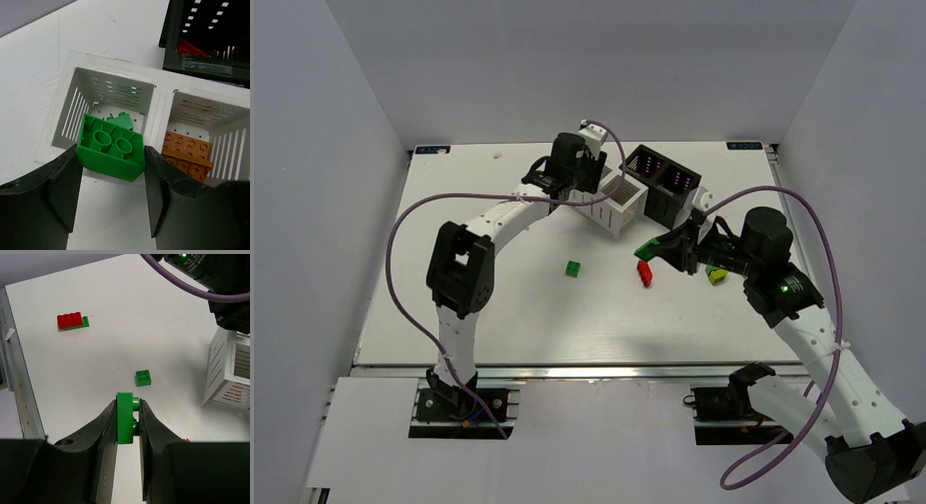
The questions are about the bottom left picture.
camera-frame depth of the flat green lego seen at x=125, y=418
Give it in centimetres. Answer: 12.4
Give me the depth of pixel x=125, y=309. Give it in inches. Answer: 24.0
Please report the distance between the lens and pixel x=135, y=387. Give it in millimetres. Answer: 478
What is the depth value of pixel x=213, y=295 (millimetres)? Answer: 277
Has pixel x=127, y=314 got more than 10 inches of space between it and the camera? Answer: Yes.
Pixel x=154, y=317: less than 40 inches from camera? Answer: Yes.
